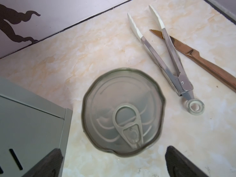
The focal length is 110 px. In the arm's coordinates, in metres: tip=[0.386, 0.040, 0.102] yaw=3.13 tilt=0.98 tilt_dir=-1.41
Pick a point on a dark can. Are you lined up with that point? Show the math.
Dark can: at (123, 111)
Where the gripper would land if lowered straight down: (126, 152)
Error right in the picture: about -0.003 m
Error up in the picture: about 0.064 m
Picture right, in the arm's axes = (cos(yaw), sin(yaw)) = (cos(3.13), sin(3.13)) = (-1.000, 0.012)
Picture up, in the arm's axes = (-sin(yaw), cos(yaw)) = (-0.012, -1.000)
Move = error right * picture right + error up * picture up = -0.003 * (-1.000, 0.012) + 0.064 * (-0.012, -1.000) = (0.002, -0.064) m
New position = tip + move = (0.386, 0.040) + (0.002, -0.064) = (0.388, -0.024) m
Distance to move = sqrt(0.002^2 + (-0.064)^2) = 0.064 m
Lined up (within 0.02 m)? 0.064 >= 0.02, so no
